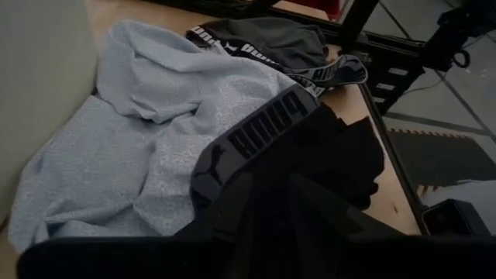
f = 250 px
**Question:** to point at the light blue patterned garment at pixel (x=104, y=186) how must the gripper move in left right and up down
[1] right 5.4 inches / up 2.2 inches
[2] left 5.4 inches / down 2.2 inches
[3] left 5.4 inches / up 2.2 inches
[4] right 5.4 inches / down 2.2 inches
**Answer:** 2

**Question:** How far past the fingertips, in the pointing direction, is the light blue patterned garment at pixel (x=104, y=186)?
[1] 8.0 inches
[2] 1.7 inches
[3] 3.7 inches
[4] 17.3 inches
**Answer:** 3

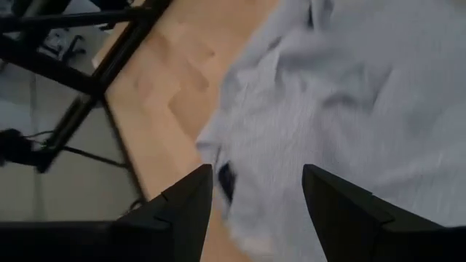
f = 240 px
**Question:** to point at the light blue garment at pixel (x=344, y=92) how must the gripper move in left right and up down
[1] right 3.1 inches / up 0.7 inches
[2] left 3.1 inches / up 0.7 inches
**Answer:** 1

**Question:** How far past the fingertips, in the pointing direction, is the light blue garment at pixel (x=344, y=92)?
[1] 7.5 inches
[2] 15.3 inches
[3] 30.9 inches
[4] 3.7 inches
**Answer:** 4

